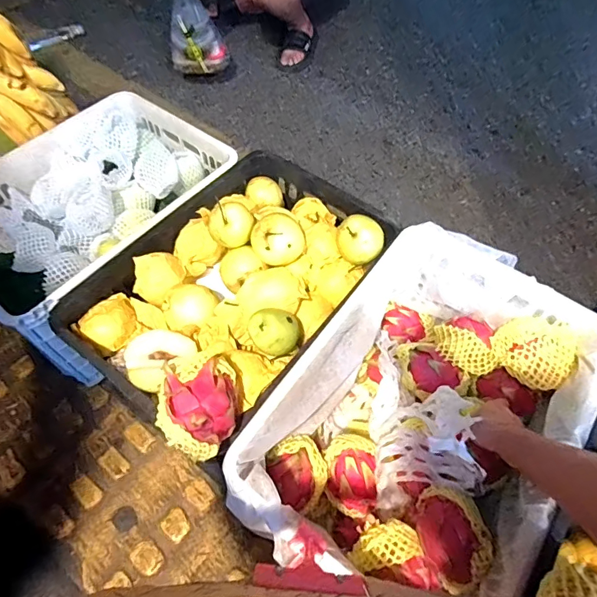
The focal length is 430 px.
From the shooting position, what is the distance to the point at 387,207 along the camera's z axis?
1326 millimetres

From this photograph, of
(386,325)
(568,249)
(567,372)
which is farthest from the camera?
(568,249)

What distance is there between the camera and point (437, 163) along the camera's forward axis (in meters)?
1.45

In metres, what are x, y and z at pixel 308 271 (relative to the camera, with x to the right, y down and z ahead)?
(0.018, -0.046, 0.730)

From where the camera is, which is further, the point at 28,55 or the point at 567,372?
the point at 28,55

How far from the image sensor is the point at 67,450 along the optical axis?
817mm

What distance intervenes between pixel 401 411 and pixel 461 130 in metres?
1.25

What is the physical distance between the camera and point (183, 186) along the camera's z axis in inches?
35.94

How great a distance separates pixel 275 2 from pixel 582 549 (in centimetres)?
164.0

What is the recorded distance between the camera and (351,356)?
26.45 inches

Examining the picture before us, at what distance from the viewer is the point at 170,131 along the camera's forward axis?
90.7cm

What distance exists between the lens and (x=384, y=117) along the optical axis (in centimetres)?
156.1

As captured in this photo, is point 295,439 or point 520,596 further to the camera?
point 295,439

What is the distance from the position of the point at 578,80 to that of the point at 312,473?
1.97 metres

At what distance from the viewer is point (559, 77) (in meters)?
1.75

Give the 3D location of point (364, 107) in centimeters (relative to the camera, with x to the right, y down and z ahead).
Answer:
(25.0, -72.0, 160.1)

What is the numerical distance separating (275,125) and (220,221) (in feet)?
3.24

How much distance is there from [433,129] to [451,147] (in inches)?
4.62

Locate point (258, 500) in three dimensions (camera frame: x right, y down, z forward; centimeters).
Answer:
(-4.6, 23.1, 48.7)

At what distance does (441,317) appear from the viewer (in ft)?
2.74

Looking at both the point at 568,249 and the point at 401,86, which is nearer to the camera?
the point at 568,249

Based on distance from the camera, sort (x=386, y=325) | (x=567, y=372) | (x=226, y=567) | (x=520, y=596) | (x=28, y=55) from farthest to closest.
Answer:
1. (x=28, y=55)
2. (x=386, y=325)
3. (x=226, y=567)
4. (x=567, y=372)
5. (x=520, y=596)

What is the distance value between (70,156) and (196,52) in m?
0.82
